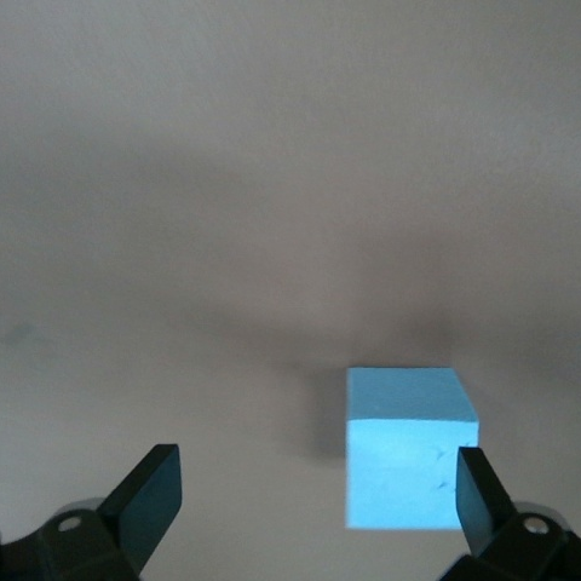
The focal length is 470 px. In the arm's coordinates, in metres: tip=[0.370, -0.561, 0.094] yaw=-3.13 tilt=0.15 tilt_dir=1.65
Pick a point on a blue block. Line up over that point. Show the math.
Blue block: at (409, 416)
Where the gripper would land: (327, 363)
Offset right in the image ~ 0.038 m
Offset up in the image ~ 0.000 m
Image right, in the arm's axes = (cos(yaw), sin(yaw)) = (cos(-3.13), sin(-3.13)) = (-1.000, -0.012)
Image up, in the arm's axes = (-sin(yaw), cos(yaw)) = (0.012, -1.000)
Move = offset right * image right + offset up * image up = 0.038 * (-1.000, -0.012) + 0.000 * (0.012, -1.000) = (-0.038, 0.000) m
Target = tip + move = (0.370, -0.561) + (-0.038, 0.000) = (0.332, -0.561) m
Length of the move = sqrt((-0.038)**2 + 0.000**2) = 0.038 m
Lined up before moving (within 0.02 m)? 0.038 >= 0.02, so no
